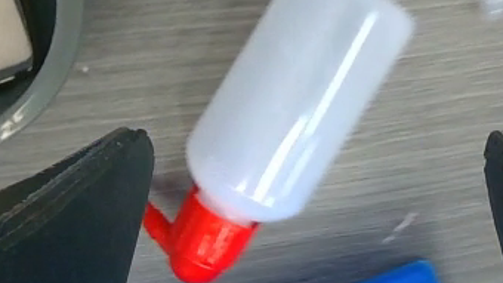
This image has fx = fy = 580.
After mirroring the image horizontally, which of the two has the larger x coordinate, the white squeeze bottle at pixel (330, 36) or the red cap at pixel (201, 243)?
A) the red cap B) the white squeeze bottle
A)
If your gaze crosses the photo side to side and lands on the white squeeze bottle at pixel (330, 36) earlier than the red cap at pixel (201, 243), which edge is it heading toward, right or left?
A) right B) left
B)
